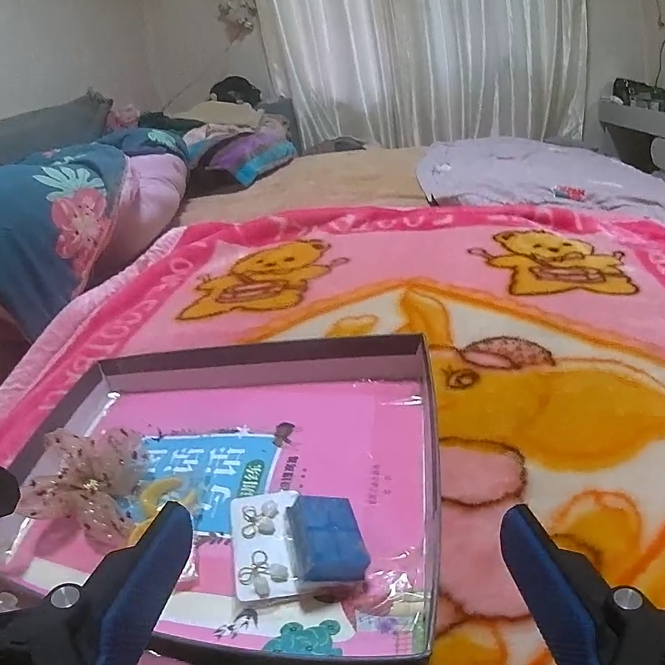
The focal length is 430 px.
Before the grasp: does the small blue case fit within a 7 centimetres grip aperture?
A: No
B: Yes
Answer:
B: Yes
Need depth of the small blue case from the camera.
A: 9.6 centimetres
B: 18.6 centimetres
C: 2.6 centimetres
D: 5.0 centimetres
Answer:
B: 18.6 centimetres
